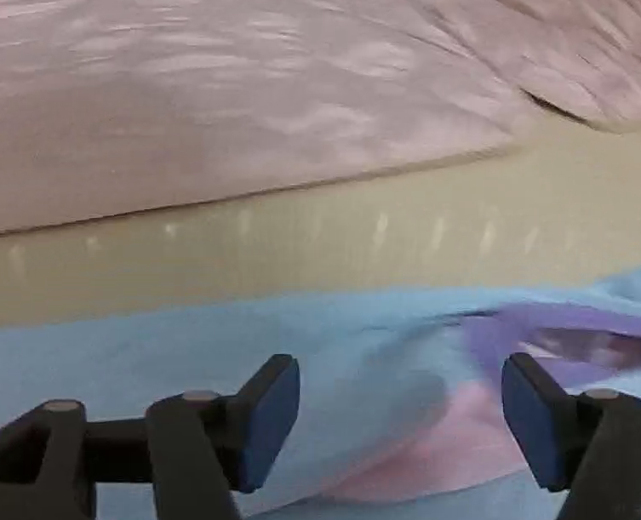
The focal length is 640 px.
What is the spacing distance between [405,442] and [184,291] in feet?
0.35

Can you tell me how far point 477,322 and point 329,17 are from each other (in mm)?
301

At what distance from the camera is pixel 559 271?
0.29 meters

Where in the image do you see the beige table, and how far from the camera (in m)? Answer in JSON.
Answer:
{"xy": [488, 219], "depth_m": 0.313}

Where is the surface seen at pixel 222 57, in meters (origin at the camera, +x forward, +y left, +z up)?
(0.384, 0.063, 0.125)

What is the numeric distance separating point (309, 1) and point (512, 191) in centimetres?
24.6

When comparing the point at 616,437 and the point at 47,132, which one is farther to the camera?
the point at 47,132

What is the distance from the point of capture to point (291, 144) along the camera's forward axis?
0.33 metres

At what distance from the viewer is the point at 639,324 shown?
23.0 centimetres

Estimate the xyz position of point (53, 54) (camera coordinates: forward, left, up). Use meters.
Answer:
(0.366, 0.173, 0.126)

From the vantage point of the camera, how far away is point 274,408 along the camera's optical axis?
0.11m

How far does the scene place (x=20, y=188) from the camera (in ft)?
0.90

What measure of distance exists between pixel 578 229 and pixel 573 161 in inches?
2.63

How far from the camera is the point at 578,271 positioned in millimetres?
293

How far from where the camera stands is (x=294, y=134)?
332mm

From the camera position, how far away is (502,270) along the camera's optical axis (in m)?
0.29

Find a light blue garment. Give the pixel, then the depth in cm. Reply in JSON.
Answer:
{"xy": [231, 339], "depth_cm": 23.8}

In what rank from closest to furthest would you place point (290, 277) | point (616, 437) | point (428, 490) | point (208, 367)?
1. point (616, 437)
2. point (428, 490)
3. point (208, 367)
4. point (290, 277)

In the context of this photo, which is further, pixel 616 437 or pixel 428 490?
pixel 428 490
